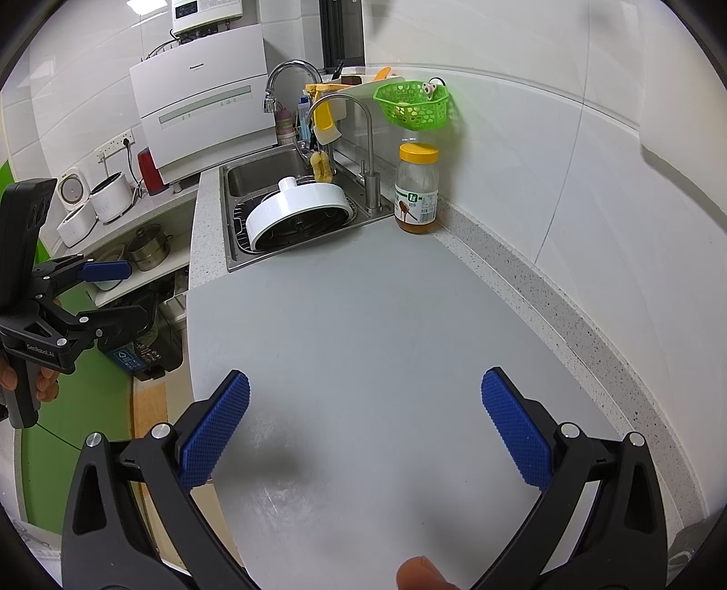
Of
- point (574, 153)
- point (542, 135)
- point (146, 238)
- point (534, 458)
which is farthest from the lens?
point (146, 238)

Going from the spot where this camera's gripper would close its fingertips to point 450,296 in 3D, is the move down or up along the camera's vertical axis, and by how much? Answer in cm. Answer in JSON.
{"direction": "up", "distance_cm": 3.2}

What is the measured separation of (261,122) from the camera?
94.1 cm

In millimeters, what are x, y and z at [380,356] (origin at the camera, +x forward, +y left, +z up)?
(375, -23, -86)

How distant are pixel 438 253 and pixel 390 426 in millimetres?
333

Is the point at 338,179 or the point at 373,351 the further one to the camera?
the point at 338,179

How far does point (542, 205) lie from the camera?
33.6cm

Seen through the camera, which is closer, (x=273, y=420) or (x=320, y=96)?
(x=273, y=420)

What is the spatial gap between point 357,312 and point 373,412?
0.529 ft

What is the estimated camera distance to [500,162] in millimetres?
375

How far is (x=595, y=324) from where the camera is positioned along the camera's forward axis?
305mm

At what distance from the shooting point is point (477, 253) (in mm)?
504

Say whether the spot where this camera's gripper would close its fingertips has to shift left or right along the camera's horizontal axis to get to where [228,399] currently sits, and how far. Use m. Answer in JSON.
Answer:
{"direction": "left", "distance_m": 0.052}

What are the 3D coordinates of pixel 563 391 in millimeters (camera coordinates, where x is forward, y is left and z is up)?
(307, -286, -140)

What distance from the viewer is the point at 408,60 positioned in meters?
0.43

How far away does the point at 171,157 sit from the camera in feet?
2.77

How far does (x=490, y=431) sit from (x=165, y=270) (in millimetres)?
1526

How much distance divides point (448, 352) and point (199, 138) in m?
1.16

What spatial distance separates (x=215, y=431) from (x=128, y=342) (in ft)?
4.66

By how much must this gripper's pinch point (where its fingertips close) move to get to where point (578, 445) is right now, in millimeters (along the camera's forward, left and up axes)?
(-73, -63, -9)

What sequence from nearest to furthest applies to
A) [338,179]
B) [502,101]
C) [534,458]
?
[534,458] < [502,101] < [338,179]

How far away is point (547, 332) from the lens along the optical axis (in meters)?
0.38

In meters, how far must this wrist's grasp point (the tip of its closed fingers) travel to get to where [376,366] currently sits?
0.24

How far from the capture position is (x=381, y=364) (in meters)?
0.37

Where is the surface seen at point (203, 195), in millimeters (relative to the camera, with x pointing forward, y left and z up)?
(795, 540, 334)

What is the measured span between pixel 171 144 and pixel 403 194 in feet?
3.24
